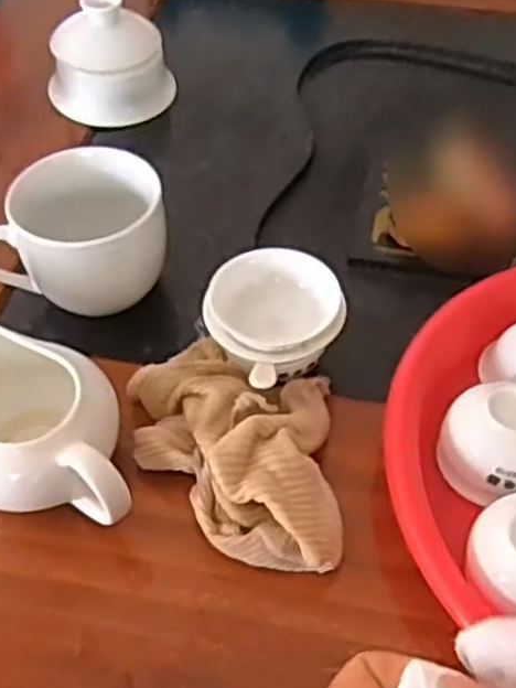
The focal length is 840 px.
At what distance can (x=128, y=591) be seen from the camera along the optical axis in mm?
356

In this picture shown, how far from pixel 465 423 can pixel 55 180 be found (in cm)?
23.2

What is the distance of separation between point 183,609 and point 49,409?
11.6 cm

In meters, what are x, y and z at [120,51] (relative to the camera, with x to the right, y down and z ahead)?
(-0.091, -0.193, 0.561)

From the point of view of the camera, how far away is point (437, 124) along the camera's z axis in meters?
0.585

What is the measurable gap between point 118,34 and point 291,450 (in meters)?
0.340

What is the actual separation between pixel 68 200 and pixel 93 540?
0.558 ft

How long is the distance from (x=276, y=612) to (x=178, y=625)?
41 millimetres

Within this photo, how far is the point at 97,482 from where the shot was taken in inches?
13.11

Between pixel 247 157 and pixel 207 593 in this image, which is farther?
pixel 247 157

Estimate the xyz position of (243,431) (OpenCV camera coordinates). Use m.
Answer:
(-0.006, 0.037, 0.354)

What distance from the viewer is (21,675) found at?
1.101ft

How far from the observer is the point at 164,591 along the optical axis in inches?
13.95

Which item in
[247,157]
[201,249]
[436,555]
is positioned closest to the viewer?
[436,555]

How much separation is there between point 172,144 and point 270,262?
186mm

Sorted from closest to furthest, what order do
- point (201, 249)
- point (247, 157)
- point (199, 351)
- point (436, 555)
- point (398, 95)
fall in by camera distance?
point (436, 555) → point (199, 351) → point (201, 249) → point (247, 157) → point (398, 95)

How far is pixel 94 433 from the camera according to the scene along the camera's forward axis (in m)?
0.363

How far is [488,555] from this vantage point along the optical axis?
328mm

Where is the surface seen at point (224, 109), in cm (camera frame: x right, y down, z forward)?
(-2.3, -16.1, 58.5)

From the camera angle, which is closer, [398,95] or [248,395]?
[248,395]

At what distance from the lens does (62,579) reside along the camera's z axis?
360 mm

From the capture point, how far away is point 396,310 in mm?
473

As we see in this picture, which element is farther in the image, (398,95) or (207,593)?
(398,95)
